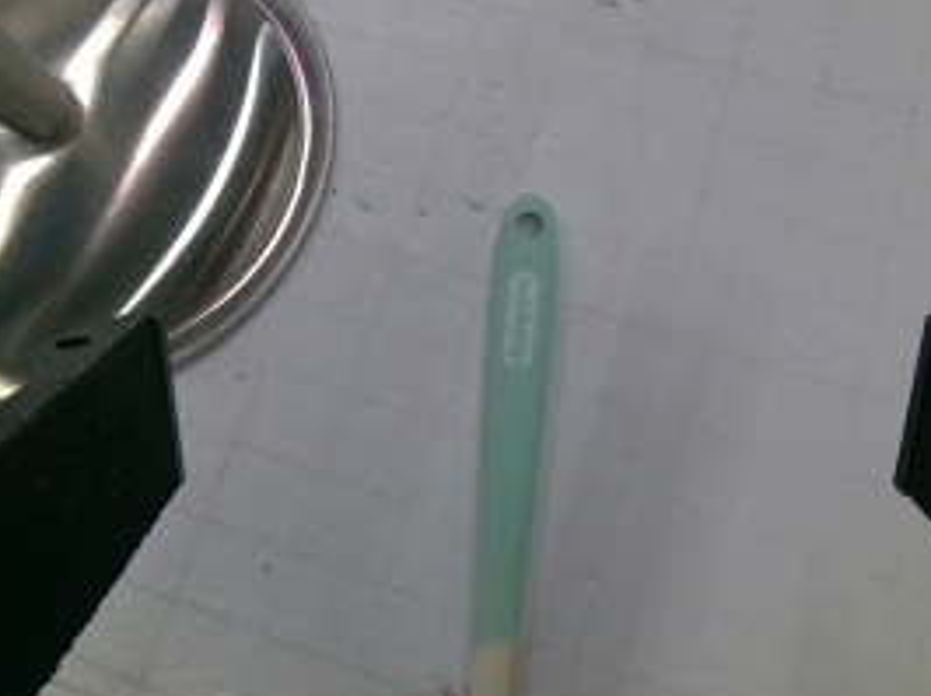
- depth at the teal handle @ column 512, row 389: 19 cm
